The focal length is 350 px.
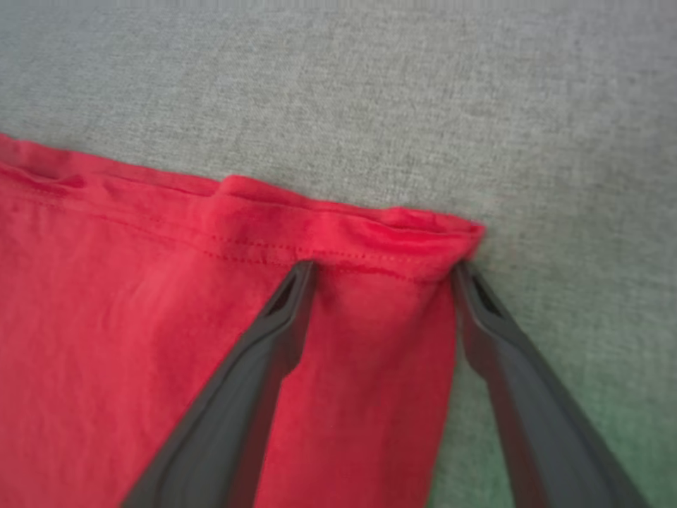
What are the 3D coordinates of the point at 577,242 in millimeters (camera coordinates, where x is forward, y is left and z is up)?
(91, -69, 3)

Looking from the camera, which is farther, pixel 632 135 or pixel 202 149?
pixel 202 149

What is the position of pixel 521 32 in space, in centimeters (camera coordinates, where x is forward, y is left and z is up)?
(10.5, -6.0, 7.3)

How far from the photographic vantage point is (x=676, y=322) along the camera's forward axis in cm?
7.9

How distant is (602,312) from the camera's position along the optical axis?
86mm

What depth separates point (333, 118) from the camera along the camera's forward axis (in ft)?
0.401

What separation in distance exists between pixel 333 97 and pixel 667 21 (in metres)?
0.111

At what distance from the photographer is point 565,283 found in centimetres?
9.1

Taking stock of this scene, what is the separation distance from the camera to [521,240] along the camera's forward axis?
9.6cm

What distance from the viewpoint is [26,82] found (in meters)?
0.179

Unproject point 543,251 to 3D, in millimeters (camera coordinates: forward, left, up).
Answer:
(94, -60, 1)

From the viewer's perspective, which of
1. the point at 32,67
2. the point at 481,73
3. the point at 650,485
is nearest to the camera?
the point at 650,485

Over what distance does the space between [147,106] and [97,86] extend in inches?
1.33

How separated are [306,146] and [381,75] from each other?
3.6 cm

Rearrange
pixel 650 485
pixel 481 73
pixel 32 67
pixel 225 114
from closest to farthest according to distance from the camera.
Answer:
pixel 650 485, pixel 481 73, pixel 225 114, pixel 32 67

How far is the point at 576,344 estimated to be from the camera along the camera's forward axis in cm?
8.7

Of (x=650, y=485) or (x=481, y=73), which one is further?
(x=481, y=73)

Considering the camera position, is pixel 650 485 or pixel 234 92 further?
pixel 234 92

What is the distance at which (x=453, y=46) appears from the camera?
11.1cm

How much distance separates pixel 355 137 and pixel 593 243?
3.22 inches

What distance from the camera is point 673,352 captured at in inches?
3.11

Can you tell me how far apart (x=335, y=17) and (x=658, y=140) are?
0.383ft

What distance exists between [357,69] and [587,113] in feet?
0.254
